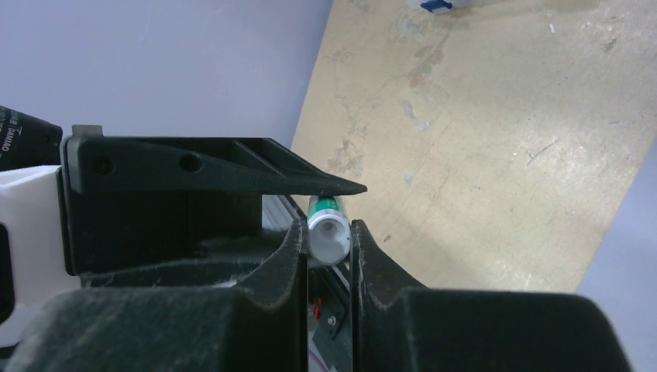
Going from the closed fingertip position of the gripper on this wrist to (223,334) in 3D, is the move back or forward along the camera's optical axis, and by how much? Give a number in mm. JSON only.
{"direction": "back", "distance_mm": 108}

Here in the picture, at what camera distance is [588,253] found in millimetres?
270

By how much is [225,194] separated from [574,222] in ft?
0.916

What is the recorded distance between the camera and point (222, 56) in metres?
0.616

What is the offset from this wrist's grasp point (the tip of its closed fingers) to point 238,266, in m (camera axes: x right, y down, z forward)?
(-0.044, 0.010, 0.011)

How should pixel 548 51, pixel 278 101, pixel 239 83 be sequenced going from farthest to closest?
pixel 278 101
pixel 239 83
pixel 548 51

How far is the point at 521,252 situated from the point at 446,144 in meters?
0.143

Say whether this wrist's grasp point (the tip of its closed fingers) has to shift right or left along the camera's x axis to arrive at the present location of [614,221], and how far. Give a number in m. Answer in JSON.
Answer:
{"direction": "right", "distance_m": 0.218}

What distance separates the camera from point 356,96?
53.9cm

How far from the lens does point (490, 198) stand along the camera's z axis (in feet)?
1.128

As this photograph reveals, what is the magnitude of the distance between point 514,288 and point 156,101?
2.043 ft

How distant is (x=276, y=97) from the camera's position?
0.698m

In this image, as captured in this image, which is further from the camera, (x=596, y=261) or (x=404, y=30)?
(x=404, y=30)

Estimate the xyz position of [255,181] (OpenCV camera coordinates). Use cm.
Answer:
(-3.6, -0.4, 15.3)

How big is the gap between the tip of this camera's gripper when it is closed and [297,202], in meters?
0.549

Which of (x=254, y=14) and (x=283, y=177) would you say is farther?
(x=254, y=14)

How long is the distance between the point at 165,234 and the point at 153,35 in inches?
20.60

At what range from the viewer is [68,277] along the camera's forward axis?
0.144m

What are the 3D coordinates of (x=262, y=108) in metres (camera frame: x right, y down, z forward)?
(-0.150, -0.171, 0.695)

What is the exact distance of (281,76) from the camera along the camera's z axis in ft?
2.239

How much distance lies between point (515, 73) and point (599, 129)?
3.78 inches

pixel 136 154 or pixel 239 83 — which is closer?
pixel 136 154

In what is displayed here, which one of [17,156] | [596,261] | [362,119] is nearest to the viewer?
[17,156]

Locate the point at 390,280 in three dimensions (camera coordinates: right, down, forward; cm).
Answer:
(1.5, 2.4, 9.0)

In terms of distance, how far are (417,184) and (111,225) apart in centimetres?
34.4

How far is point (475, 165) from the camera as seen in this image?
14.15 inches

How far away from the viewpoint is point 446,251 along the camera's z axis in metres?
0.383
